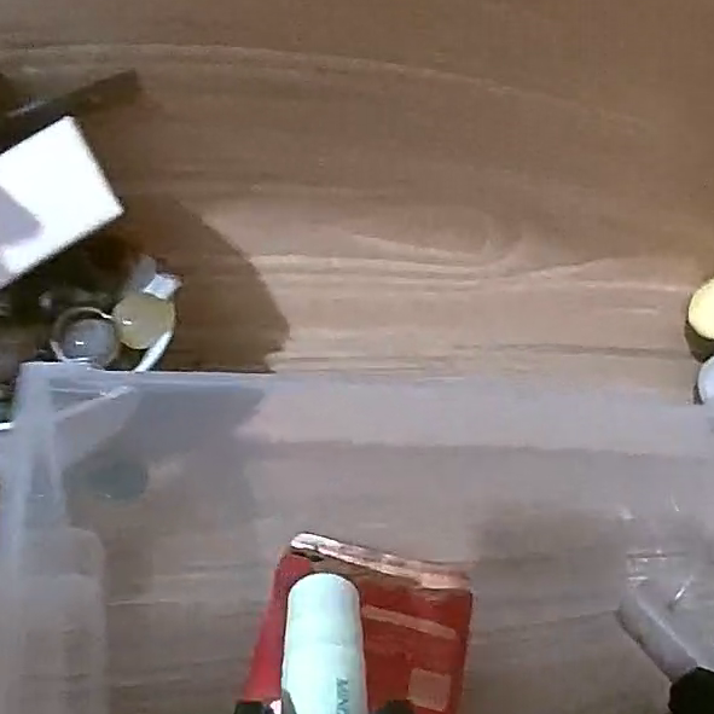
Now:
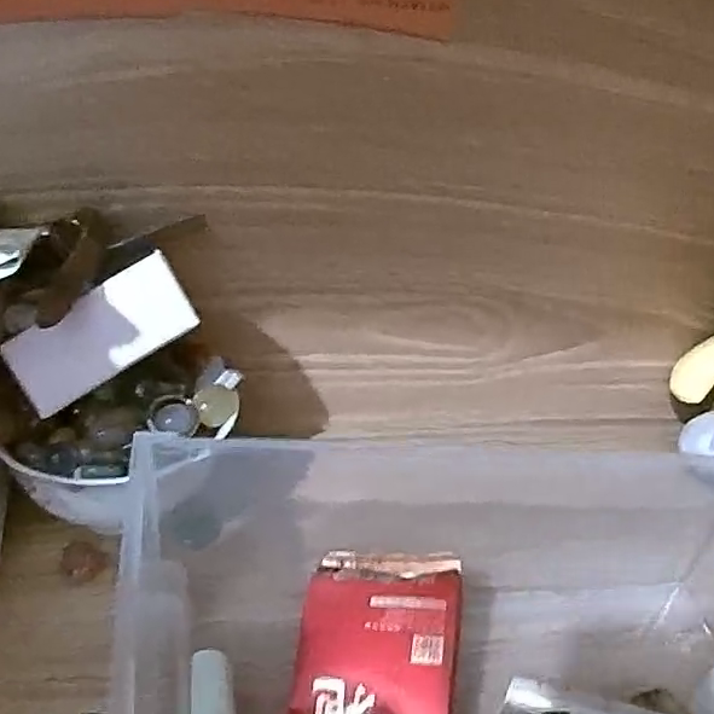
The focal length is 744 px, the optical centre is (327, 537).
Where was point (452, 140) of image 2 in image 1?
[463, 4]
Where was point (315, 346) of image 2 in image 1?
[277, 245]
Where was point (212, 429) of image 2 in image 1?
[136, 352]
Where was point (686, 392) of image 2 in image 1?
[707, 325]
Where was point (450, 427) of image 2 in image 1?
[435, 349]
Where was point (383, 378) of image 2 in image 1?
[359, 289]
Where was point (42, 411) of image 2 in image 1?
out of view
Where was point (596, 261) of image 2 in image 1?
[621, 166]
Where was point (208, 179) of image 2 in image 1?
[149, 35]
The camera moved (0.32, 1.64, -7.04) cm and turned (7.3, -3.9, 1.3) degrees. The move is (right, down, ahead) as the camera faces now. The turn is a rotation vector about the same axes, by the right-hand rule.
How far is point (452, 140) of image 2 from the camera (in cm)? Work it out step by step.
In image 1: (463, 4)
Lens distortion: too large to triangulate
Estimated depth ≈ 31.2 cm
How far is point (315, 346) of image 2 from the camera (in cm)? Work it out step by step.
In image 1: (277, 245)
Lens distortion: too large to triangulate
Estimated depth ≈ 37.1 cm
